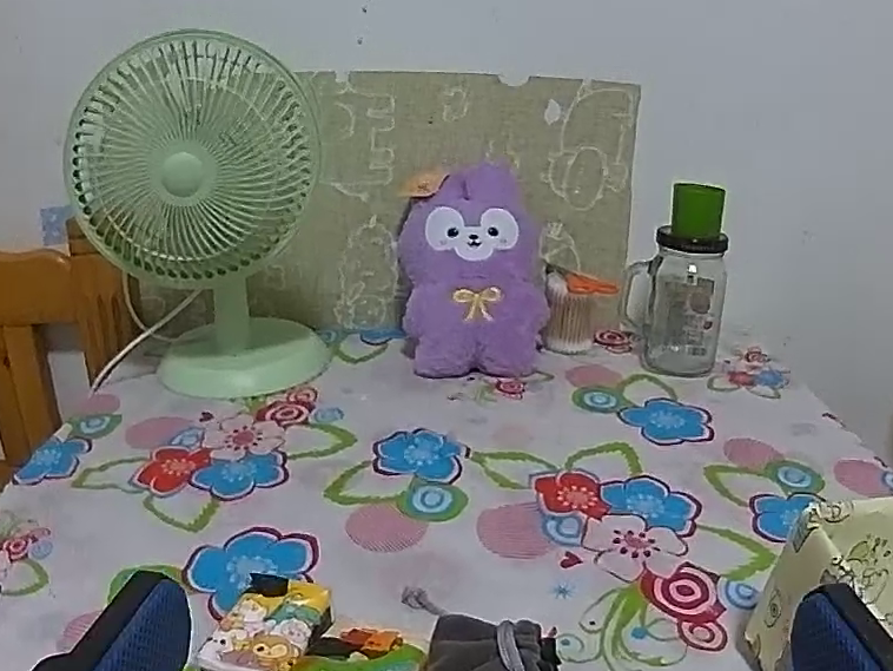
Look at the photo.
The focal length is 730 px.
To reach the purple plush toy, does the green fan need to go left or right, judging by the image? right
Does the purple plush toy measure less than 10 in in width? Yes.
